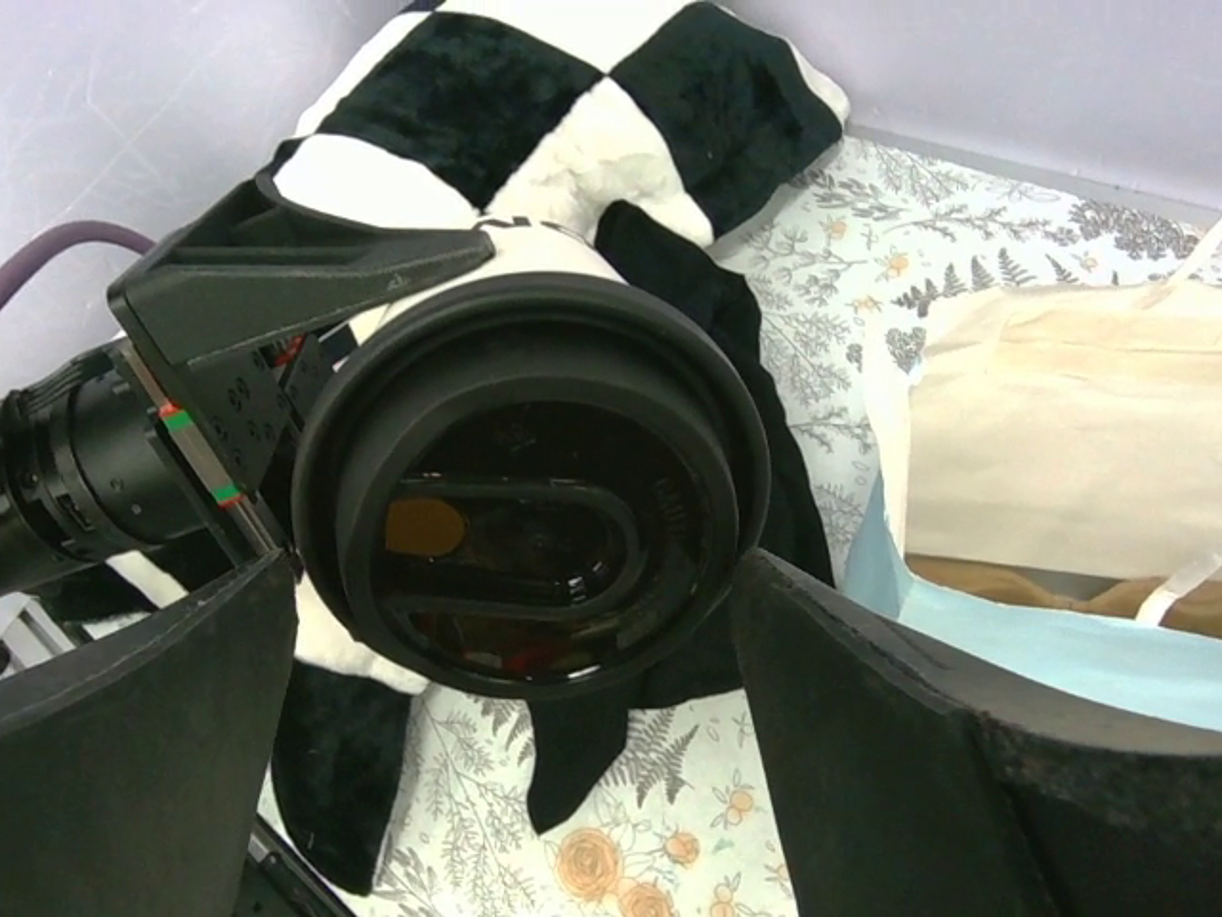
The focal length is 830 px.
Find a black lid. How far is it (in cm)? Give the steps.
Pixel: (529, 488)
Edge pixels: (430, 678), (626, 285)
Span in the image = √((626 - 430)² + (678 - 285)²) = 439 px
Real span ≈ 8.3 cm
Depth = focal length × real span / span in the image = 830 × 8.3 / 439 = 15.7 cm
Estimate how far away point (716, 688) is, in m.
0.48
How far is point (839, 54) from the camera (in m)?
0.67
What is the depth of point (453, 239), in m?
0.19
